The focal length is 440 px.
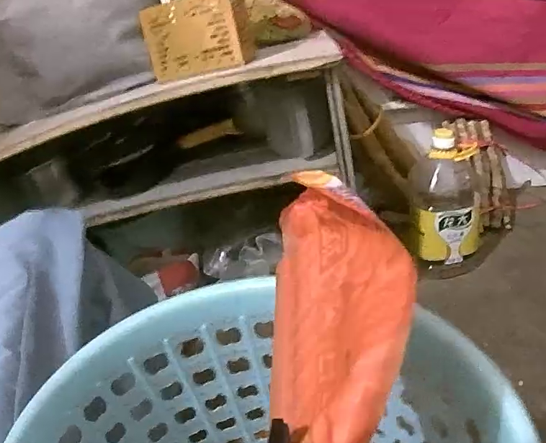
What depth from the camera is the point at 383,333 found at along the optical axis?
0.10m

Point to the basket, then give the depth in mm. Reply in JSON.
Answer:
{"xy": [485, 418], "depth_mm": 163}

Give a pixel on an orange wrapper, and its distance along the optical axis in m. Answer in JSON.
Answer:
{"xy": [341, 346], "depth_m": 0.104}

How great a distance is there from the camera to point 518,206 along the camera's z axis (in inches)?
46.69

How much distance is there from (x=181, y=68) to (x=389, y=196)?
61.3 centimetres

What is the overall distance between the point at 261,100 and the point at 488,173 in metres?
0.58

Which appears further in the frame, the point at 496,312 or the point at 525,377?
the point at 496,312

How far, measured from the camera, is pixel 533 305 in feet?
2.80

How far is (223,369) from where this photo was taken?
0.877 feet

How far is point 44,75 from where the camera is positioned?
765mm

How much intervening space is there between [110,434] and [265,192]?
824 millimetres

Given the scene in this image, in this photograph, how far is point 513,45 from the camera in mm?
920

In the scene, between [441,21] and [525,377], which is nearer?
[525,377]

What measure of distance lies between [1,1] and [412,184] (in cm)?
97.7

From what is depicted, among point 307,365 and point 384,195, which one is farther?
point 384,195

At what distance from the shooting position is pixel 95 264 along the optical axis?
1.535 ft

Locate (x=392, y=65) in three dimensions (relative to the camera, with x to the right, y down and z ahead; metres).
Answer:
(0.278, -0.393, 1.012)

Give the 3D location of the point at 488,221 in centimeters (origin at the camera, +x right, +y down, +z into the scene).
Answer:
(57.0, -2.0, 108.8)

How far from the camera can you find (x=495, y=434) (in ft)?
0.50
